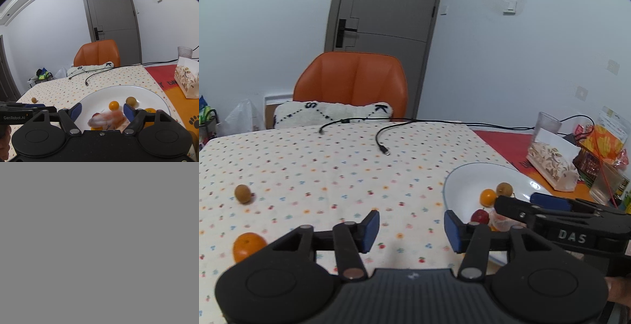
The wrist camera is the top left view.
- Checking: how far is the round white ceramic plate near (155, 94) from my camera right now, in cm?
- approx. 19.0 cm
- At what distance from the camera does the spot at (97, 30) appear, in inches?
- approx. 57.1 in
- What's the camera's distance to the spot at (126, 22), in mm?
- approx. 1365 mm
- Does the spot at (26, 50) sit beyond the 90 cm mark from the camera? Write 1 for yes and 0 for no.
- 1
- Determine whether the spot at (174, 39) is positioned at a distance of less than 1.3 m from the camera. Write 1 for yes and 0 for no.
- 1
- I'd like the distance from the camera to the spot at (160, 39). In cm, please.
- approx. 87.0 cm
